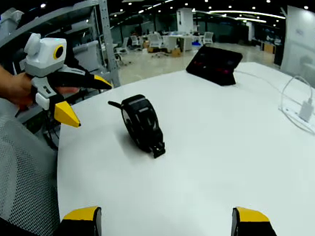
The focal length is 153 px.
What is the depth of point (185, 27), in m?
4.382
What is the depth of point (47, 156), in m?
0.263
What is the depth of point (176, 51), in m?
3.568
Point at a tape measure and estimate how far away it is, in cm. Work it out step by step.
Pixel: (142, 122)
Opposite edges: (126, 98), (163, 153)
Apparent size = √((163 − 126)² + (153 − 98)²) = 66 px
Real size ≈ 11.5 cm
Depth = focal length × real size / apparent size = 153 × 11.5 / 66 = 26.7 cm
